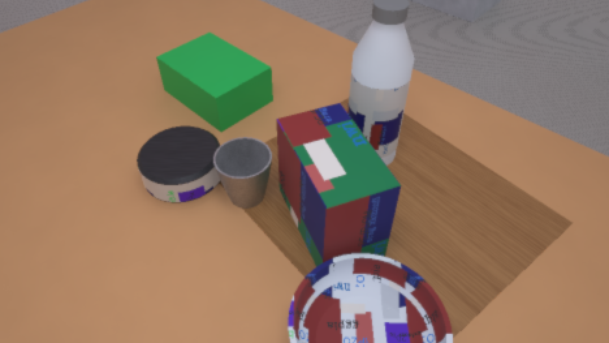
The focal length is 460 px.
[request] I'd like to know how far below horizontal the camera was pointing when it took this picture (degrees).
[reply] 46
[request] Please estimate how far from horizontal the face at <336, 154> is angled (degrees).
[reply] 0
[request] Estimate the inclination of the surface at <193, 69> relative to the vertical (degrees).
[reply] 90
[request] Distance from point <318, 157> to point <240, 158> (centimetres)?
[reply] 12
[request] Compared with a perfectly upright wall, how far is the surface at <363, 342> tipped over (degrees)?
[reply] 90
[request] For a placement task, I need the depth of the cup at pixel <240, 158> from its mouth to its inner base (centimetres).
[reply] 5
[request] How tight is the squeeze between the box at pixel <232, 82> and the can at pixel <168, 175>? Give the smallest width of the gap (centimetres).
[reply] 3
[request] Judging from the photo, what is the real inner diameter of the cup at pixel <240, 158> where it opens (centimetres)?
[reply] 5
